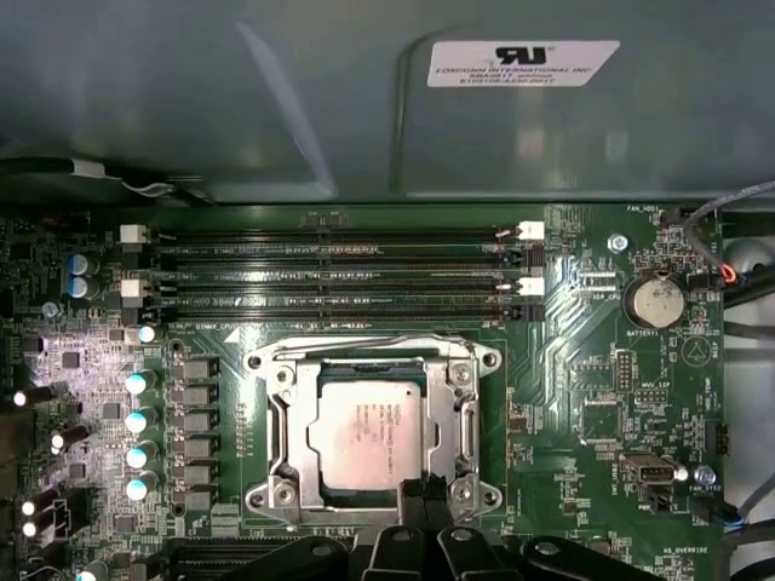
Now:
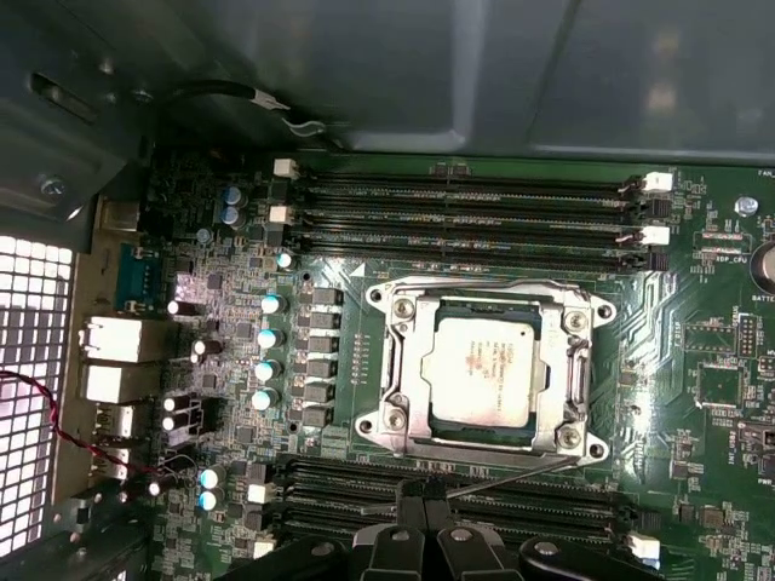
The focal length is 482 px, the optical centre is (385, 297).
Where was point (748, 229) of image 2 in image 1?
[621, 265]
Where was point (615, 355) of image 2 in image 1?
[503, 401]
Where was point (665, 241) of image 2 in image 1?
[540, 292]
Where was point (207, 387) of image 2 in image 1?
[76, 478]
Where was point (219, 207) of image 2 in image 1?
[66, 276]
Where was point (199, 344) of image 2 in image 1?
[56, 437]
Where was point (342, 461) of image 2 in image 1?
[235, 539]
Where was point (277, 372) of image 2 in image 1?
[154, 452]
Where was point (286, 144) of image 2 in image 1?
[138, 200]
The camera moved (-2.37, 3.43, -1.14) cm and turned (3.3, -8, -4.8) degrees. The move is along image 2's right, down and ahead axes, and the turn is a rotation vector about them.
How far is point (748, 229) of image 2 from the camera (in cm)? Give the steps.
Match in image 1: (621, 265)
Lens distortion: small
With the camera's turn undone = (621, 265) rotated by (-3.3, 8, 4.8) degrees = (712, 316)
Shift in y = 316 - 229 = 87 px
Pixels from centre = 316 - 297 = 19 px
Depth = (focal length * move down - pixels from centre * move ahead) / shift = (482 * 3.43 - 19 * (-1.14)) / 87 = (1653.26 - (-21.66)) / 87 = 1674.92 / 87 = 19.3 cm
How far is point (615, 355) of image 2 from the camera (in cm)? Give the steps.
Match in image 1: (503, 401)
Lens distortion: small
With the camera's turn undone = (503, 401) rotated by (-3.3, 8, 4.8) degrees = (569, 449)
Shift in y = 449 - 355 = 94 px
Pixels from centre = 449 - 297 = 152 px
Depth = (focal length * move down - pixels from centre * move ahead) / shift = (482 * 3.43 - 152 * (-1.14)) / 94 = (1653.26 - (-173.28)) / 94 = 1826.54 / 94 = 19.4 cm
